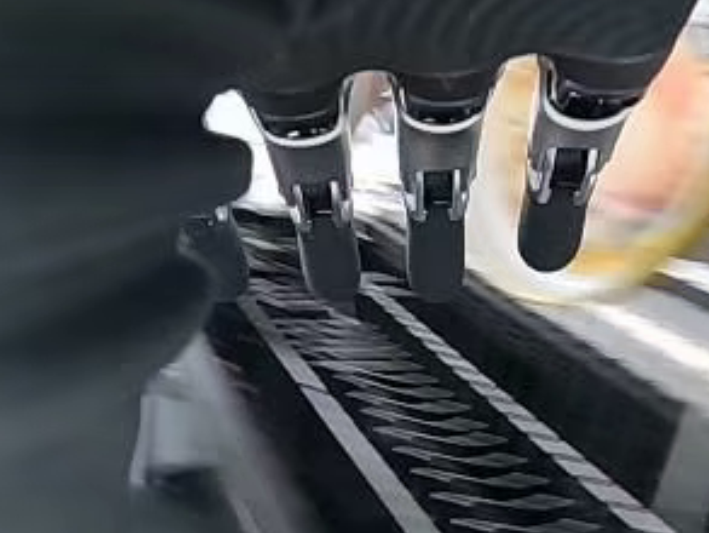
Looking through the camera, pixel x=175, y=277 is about 6.4 centimeters away.
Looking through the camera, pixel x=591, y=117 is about 14.3 centimeters away.
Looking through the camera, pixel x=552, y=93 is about 14.0 centimeters away.
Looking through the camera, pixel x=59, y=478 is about 6.1 centimeters away.
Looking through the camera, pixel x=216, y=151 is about 6.5 centimeters away.
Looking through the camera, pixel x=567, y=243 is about 18.1 centimeters away.
